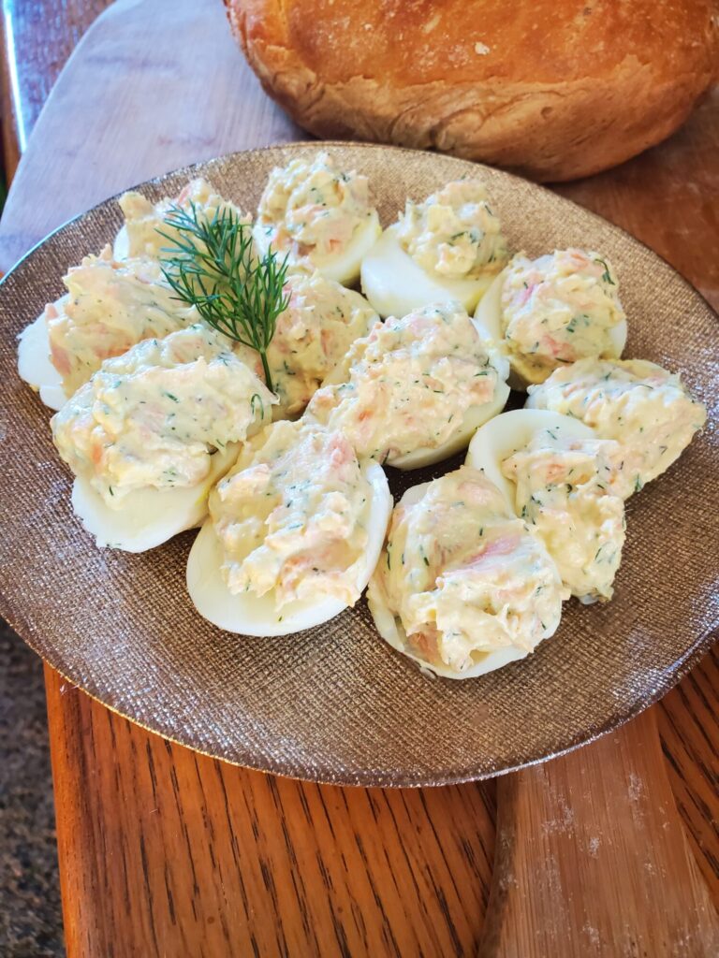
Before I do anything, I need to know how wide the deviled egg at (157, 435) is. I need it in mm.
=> around 36 mm
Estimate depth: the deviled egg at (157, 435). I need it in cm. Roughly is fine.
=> around 26 cm
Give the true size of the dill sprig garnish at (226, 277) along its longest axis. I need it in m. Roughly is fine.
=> around 0.05 m
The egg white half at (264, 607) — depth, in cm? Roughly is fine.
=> around 25 cm
